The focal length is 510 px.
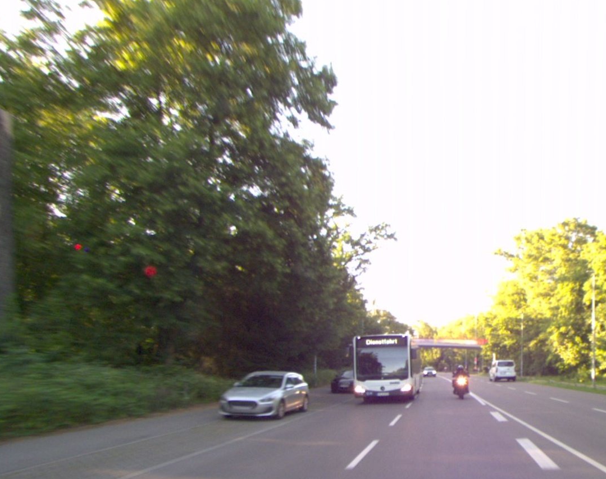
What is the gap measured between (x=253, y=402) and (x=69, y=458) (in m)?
5.55

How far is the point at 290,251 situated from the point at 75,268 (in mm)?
7142

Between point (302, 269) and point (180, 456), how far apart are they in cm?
1421

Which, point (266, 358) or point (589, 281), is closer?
point (266, 358)

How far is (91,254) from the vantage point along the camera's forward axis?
2185cm

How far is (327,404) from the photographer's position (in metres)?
22.6

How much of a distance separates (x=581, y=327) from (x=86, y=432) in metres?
41.0

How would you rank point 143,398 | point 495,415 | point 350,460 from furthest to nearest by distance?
point 143,398 → point 495,415 → point 350,460

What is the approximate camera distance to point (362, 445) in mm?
10505

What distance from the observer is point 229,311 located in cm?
2707

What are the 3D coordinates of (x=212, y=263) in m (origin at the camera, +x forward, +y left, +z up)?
(20.21, 3.01, -0.97)

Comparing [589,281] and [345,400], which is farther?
[589,281]

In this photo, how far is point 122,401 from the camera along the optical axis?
17.0 meters

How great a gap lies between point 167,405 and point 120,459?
9.22 m

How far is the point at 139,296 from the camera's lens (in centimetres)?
2014

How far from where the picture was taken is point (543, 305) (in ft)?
193

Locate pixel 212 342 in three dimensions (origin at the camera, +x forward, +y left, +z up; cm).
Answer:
(2779, 438, -528)

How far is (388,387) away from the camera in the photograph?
20.7 meters

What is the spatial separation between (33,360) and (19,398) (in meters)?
3.85

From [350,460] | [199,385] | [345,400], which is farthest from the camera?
[345,400]

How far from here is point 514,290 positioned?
241 feet

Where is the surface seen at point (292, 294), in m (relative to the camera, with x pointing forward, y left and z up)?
(24.84, 0.37, -2.54)

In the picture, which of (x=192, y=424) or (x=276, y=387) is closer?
(x=192, y=424)
